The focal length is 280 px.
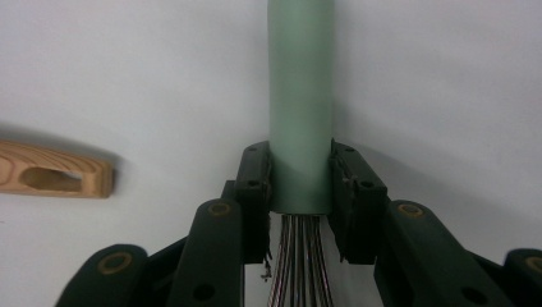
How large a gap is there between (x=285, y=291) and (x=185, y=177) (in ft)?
0.199

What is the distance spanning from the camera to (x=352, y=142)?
11.3 cm

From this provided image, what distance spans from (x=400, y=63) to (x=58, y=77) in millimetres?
151

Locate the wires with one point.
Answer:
[301, 269]

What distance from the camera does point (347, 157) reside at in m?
0.087

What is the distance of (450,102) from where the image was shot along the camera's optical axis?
11.2 cm

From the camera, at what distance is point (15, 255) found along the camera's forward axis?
12.2 cm

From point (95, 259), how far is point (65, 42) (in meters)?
0.115

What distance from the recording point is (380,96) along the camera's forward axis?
11.4cm

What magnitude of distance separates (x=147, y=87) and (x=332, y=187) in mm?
90

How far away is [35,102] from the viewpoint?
0.125m

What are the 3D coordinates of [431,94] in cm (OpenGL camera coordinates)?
(6.6, 2.4, -11.3)

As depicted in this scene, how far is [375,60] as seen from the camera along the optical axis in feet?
0.377

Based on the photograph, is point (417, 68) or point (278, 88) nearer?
point (278, 88)

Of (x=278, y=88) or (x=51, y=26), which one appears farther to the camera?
(x=51, y=26)

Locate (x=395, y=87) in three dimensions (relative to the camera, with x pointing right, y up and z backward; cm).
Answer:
(5.1, 2.7, -11.4)

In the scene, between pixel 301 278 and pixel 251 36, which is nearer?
pixel 301 278

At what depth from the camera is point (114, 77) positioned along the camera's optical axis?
12.3 centimetres
